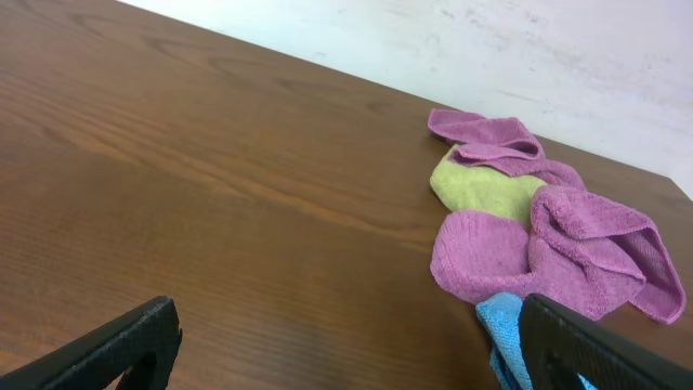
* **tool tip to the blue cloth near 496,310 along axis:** 11.6 centimetres
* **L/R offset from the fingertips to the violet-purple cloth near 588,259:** 21.8 centimetres right
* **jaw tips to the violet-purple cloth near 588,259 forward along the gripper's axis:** 18.9 centimetres
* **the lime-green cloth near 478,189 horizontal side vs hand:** right
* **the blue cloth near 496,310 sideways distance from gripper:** 10.6 centimetres right
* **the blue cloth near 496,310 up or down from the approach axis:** down
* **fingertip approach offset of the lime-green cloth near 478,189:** 27.6 centimetres
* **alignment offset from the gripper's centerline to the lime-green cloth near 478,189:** 14.4 centimetres right, 8.2 centimetres down
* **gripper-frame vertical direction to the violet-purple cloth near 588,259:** down
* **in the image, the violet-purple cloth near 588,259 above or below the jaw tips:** above
